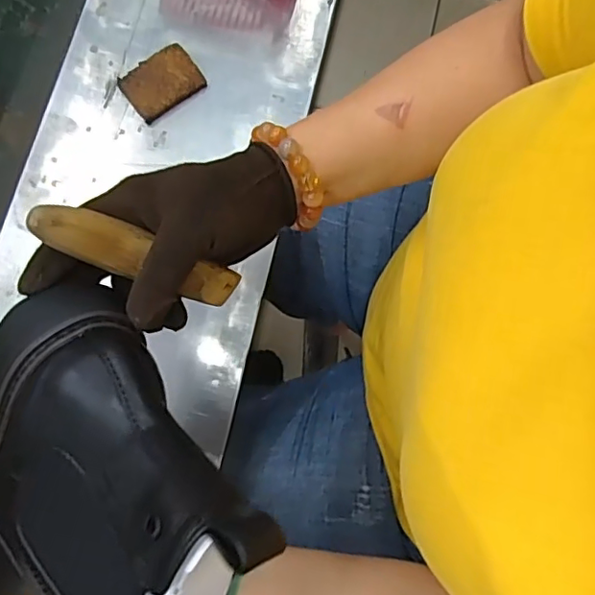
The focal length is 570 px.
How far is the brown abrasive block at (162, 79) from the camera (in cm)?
51.0
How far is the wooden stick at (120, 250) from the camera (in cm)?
30.2
